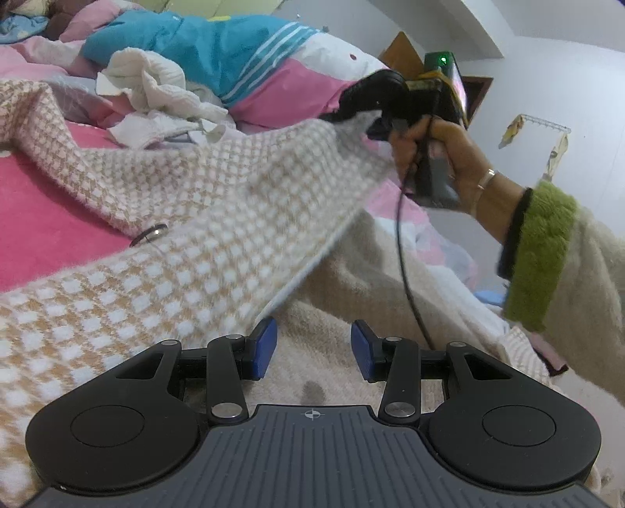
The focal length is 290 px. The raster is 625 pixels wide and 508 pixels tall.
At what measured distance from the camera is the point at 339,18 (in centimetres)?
188.2

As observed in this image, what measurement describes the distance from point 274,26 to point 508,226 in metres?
0.634

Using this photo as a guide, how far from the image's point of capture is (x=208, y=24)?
0.443 m

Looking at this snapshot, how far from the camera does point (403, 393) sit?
69 mm

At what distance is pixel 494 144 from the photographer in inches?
64.10

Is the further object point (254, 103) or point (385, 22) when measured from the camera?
point (385, 22)

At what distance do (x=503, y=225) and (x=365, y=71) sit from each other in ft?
1.961

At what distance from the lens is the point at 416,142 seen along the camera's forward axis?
241mm

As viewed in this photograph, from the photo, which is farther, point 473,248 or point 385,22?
point 385,22

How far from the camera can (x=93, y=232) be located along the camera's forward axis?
170 millimetres

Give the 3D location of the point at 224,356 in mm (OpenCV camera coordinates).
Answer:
(-30, 33, 87)

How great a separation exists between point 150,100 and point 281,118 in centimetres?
31.0

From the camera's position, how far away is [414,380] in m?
0.075

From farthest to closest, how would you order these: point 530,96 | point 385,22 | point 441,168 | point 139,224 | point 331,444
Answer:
1. point 385,22
2. point 530,96
3. point 441,168
4. point 139,224
5. point 331,444

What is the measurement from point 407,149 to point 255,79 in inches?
17.87

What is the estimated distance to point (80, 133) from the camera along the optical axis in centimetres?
29.9

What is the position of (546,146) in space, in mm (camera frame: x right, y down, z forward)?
(1410, -675, 1254)
